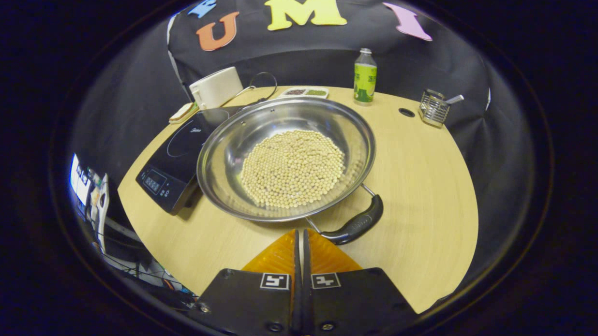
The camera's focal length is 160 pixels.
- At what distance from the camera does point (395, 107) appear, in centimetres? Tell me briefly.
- Close to 40.4 cm.
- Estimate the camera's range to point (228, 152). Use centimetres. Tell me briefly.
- About 26.9 cm from the camera.
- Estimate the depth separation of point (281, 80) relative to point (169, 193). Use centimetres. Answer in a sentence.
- Point (281, 80) is 45.0 cm farther back.
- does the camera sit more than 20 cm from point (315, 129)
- Yes.
